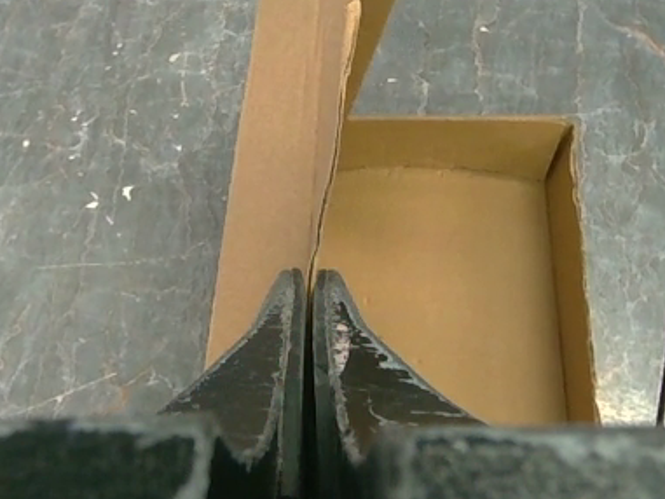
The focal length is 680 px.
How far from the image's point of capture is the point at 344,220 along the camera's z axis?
0.430 meters

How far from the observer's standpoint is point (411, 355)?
403 millimetres

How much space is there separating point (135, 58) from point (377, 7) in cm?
25.8

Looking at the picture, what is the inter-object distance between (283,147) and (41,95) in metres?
0.372

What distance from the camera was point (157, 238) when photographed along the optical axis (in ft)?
1.456

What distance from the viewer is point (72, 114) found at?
481 millimetres

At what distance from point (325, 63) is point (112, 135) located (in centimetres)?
34.5

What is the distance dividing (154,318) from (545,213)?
9.91 inches

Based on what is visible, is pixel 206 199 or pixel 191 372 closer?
pixel 191 372

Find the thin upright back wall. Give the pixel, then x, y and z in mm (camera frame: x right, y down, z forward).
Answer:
(304, 75), at (-8, -47, 182)

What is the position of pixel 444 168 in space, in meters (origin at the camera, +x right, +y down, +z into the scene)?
(0.071, -0.052, 0.437)

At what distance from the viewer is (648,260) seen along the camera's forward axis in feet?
1.379

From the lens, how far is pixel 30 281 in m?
0.438

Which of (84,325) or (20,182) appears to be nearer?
(84,325)

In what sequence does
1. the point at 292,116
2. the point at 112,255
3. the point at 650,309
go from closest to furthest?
the point at 292,116 → the point at 650,309 → the point at 112,255

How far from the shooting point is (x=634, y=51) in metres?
0.472

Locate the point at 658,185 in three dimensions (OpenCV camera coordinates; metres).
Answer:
(0.208, -0.041, 0.437)

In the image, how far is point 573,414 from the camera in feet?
1.250
